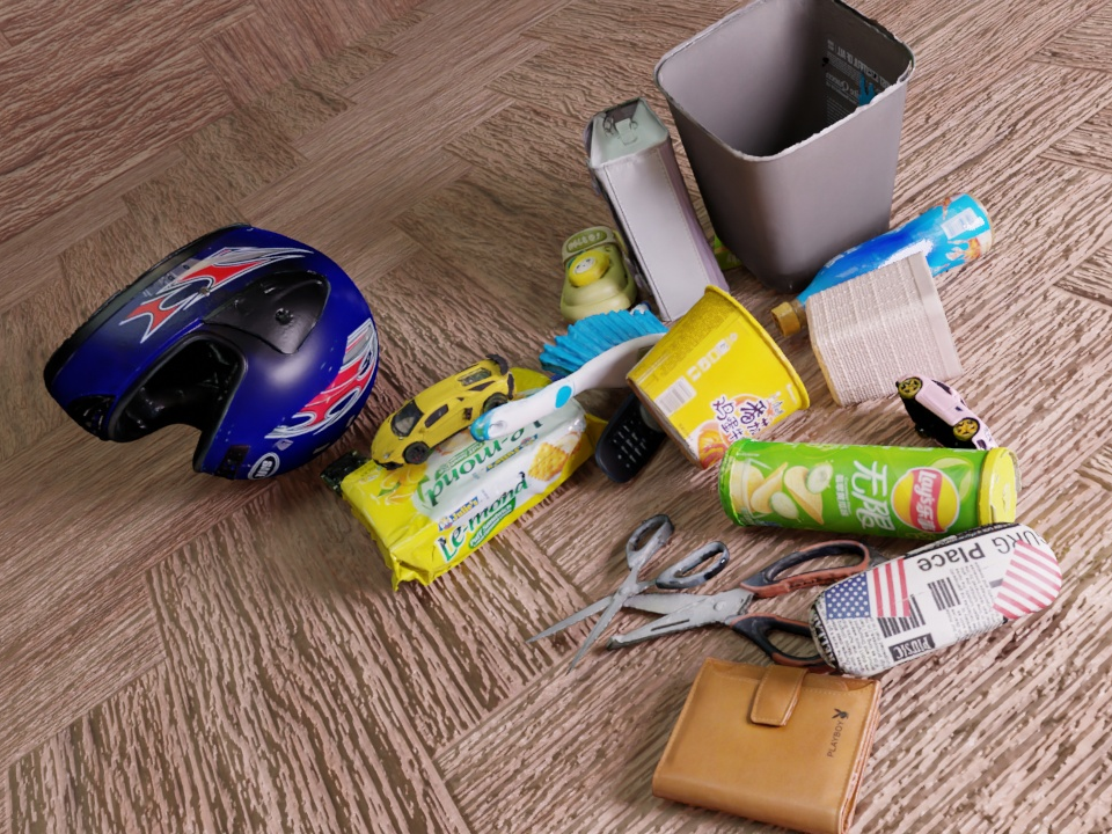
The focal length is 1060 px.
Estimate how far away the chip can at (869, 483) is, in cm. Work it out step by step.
Edges: (718, 485), (1018, 495)
Actual span across the view: about 22.6 cm
Span in the image = sqrt((1018 - 718)^2 + (495 - 485)^2) = 300 px
Depth = focal length * actual span / span in the image = 1060 * 22.6 / 300 = 79.9 cm
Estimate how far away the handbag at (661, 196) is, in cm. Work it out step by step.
Edges: (611, 107), (690, 307)
Actual span across the view: about 23.0 cm
Span in the image = sqrt((690 - 611)^2 + (307 - 107)^2) = 215 px
Depth = focal length * actual span / span in the image = 1060 * 23.0 / 215 = 113.4 cm
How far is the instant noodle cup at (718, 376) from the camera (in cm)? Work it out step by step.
Edges: (705, 288), (809, 407)
Actual span across the view: about 13.8 cm
Span in the image = sqrt((809 - 705)^2 + (407 - 288)^2) = 158 px
Depth = focal length * actual span / span in the image = 1060 * 13.8 / 158 = 92.6 cm
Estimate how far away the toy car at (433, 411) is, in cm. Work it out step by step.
Edges: (374, 460), (509, 364)
Actual span across the view: about 15.7 cm
Span in the image = sqrt((509 - 374)^2 + (460 - 364)^2) = 166 px
Depth = focal length * actual span / span in the image = 1060 * 15.7 / 166 = 100.3 cm
